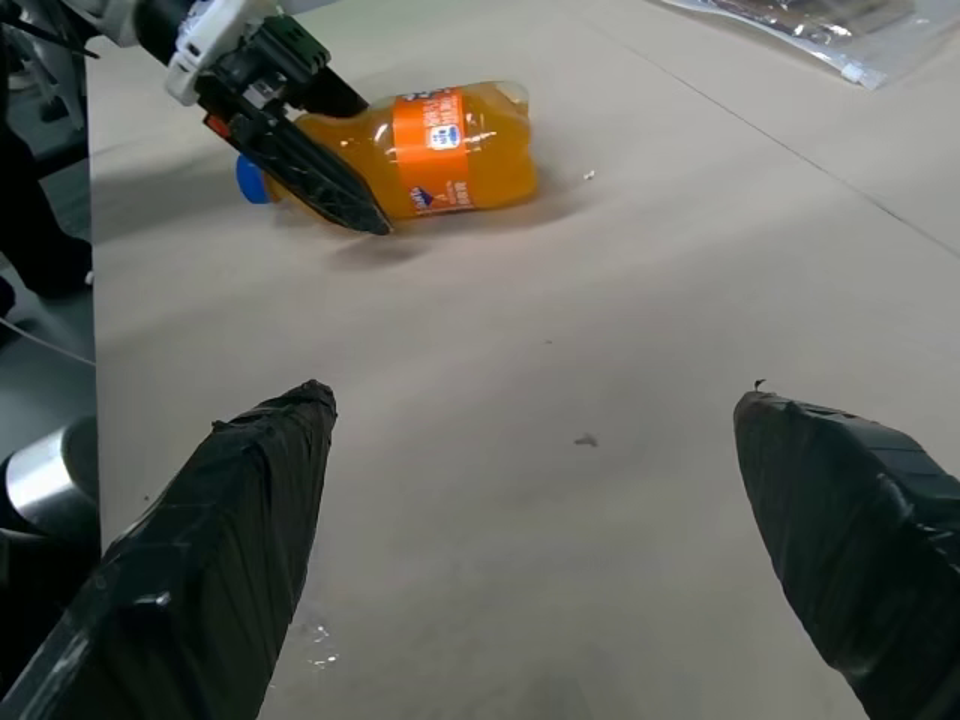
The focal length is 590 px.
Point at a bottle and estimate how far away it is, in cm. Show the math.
Location: (441, 150)
Edges: (409, 94), (428, 213)
Span in the image = sqrt((428 - 409)^2 + (213 - 94)^2) = 121 px
True span ≈ 5.7 cm
Distance from the camera = focal length * true span / span in the image = 590 * 5.7 / 121 = 27.8 cm
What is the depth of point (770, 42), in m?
0.406
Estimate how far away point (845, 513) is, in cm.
7.1
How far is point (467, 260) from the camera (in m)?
0.292
